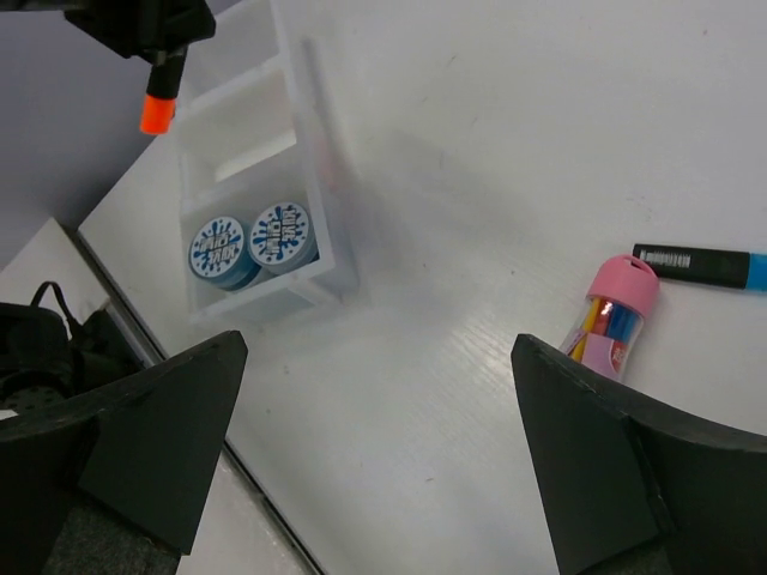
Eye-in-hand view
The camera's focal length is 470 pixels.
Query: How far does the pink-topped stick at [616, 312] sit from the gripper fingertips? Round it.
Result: 23 cm
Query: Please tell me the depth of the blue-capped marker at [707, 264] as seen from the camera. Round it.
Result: 33 cm
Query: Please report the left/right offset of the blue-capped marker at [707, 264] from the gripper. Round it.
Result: 23 cm to the right
